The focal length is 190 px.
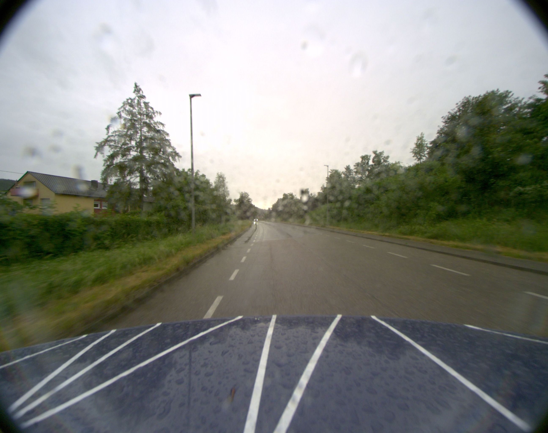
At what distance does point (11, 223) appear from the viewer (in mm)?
5612

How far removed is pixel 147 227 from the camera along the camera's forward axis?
1145cm

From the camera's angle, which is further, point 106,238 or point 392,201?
point 392,201

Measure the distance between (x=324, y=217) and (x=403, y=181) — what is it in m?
17.2

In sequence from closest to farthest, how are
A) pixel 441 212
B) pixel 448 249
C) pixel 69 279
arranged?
1. pixel 69 279
2. pixel 448 249
3. pixel 441 212

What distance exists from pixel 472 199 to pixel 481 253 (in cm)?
639

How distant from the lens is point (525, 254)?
654 centimetres

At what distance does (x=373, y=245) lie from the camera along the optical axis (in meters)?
10.0

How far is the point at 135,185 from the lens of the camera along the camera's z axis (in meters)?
18.3

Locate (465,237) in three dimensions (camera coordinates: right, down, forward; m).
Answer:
(8.72, 0.86, 8.82)

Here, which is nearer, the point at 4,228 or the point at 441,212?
the point at 4,228

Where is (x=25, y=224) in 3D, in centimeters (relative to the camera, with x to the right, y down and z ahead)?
(-761, 18, 586)

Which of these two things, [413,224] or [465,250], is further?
[413,224]

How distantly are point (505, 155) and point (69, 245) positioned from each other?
780 inches

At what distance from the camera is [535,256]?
237 inches

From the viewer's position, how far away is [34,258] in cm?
622

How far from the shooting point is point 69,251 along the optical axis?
726 centimetres

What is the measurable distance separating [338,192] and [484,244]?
61.2ft

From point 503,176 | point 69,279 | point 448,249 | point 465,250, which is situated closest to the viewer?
point 69,279

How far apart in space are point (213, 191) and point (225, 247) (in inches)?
1045

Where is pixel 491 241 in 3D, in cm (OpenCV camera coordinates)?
(888, 92, 788)

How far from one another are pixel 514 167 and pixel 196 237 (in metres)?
16.0

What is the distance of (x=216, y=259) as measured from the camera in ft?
27.1
